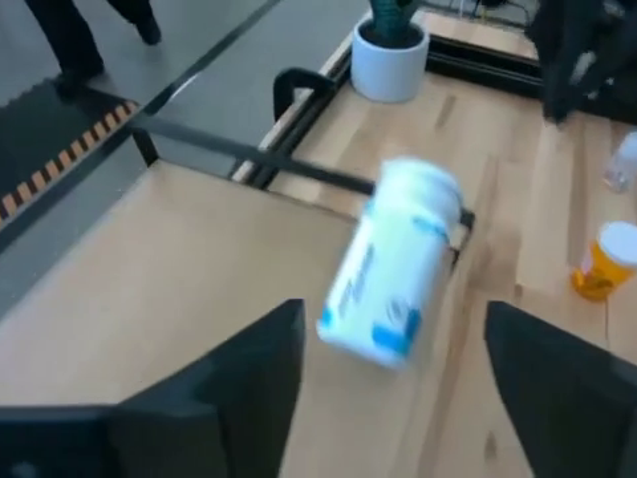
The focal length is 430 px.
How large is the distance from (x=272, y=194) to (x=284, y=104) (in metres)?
0.155

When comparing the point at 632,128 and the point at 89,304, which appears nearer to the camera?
the point at 89,304

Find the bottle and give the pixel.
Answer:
(388, 267)

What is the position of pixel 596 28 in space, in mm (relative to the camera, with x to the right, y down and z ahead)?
(162, -123, 235)

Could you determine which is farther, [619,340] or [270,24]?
[270,24]

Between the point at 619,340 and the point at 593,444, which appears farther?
the point at 619,340

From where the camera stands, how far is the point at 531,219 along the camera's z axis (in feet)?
1.446

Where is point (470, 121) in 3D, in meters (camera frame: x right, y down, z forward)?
(0.197, -0.152, 0.542)

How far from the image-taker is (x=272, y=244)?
42.1cm

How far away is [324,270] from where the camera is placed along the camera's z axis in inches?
15.87

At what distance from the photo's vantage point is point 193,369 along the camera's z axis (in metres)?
0.071

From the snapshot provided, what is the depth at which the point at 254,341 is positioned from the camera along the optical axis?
0.081 meters

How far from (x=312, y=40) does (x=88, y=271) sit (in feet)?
7.207

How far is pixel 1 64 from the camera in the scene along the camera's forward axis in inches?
83.63

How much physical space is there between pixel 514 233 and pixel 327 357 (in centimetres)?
23.5

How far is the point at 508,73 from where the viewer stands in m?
0.579

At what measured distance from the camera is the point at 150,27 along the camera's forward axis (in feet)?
7.198

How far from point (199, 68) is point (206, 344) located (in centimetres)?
201.4
